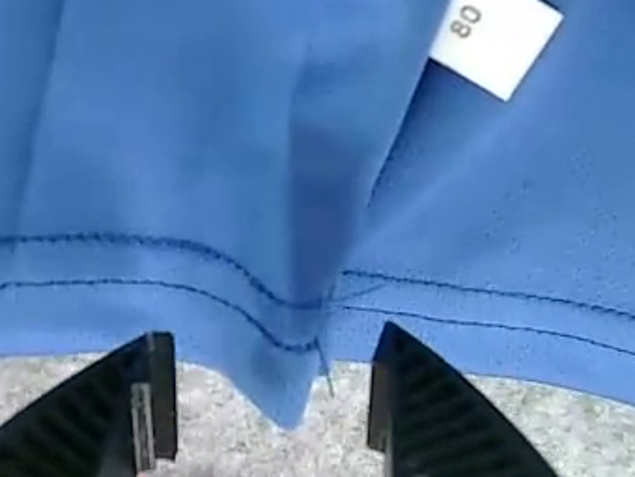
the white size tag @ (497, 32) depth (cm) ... 13.9
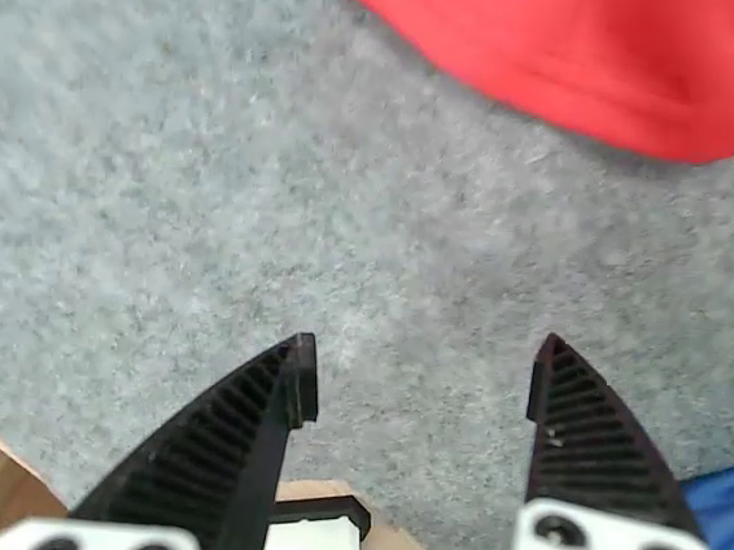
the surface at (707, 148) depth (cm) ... 18.1
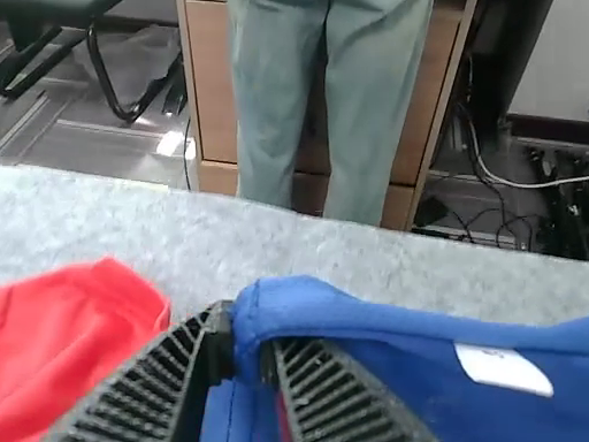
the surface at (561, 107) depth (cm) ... 147.8
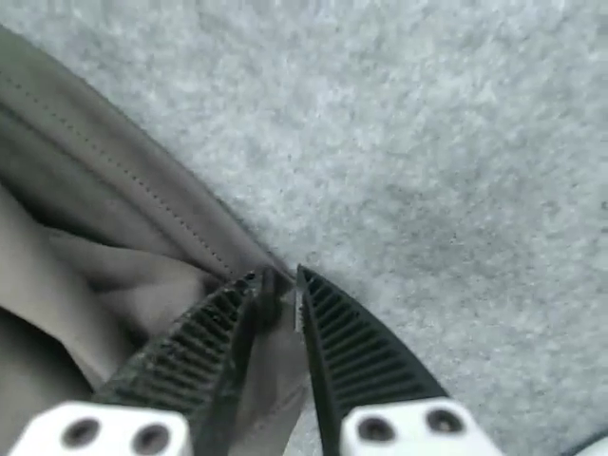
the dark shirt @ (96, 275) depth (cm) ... 13.9
